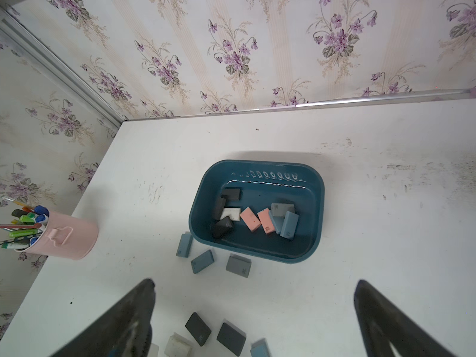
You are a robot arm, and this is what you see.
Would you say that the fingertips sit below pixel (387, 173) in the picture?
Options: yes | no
yes

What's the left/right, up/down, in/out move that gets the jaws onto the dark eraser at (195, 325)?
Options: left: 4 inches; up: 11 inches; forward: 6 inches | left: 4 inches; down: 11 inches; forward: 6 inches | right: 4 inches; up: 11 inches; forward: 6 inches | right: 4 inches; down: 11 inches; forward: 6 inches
left: 4 inches; down: 11 inches; forward: 6 inches

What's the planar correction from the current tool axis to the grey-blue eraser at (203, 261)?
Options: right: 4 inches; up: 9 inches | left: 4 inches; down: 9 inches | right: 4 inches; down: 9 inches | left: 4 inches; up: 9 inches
left: 4 inches; down: 9 inches

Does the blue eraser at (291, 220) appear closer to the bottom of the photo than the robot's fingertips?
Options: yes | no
no

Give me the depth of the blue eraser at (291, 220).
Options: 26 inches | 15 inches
15 inches

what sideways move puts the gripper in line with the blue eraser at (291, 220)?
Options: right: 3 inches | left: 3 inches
right: 3 inches

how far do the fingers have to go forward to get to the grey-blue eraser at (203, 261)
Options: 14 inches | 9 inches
9 inches

